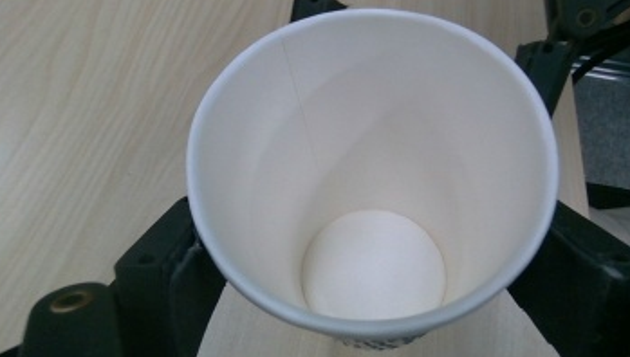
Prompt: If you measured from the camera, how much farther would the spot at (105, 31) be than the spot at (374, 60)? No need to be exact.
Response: approximately 8 inches

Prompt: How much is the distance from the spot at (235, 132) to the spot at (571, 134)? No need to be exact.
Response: approximately 10 inches

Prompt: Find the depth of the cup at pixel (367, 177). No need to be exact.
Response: approximately 5 inches

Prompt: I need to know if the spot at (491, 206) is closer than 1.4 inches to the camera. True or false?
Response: false

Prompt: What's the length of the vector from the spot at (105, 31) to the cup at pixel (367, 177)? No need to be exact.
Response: approximately 10 inches

